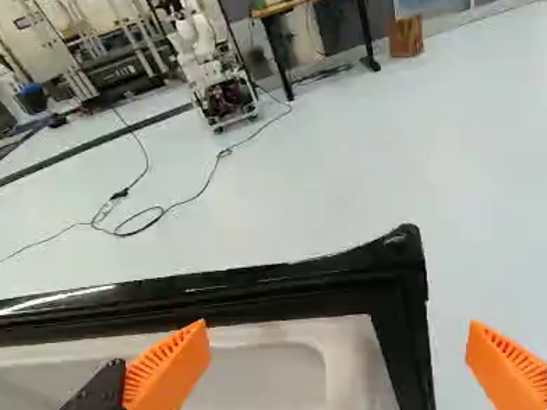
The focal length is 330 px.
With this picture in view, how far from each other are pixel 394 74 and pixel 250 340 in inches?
132.91

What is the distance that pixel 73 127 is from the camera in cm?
559.4

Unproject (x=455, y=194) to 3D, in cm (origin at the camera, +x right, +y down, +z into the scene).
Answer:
(85.3, -5.7, 146.2)

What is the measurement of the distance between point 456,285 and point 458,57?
2698 millimetres

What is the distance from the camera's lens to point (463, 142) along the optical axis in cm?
180.0

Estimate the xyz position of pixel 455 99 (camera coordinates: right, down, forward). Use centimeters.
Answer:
(128.6, -75.3, 228.6)

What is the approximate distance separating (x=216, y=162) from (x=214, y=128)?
71.1 cm

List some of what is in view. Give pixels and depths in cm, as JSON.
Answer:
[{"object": "door", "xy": [402, 274], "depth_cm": 17.8}]

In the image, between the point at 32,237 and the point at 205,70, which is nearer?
the point at 32,237

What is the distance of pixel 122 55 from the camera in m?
5.725

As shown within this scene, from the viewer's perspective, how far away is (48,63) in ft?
24.043

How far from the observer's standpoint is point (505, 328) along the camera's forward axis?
85.6cm

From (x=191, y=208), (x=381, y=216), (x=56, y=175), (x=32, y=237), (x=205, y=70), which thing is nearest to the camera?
(x=381, y=216)

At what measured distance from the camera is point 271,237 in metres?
1.681

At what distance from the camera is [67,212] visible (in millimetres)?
2921

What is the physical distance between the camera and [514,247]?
109.2cm

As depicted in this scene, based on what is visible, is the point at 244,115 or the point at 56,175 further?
the point at 56,175

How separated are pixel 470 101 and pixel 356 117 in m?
0.817
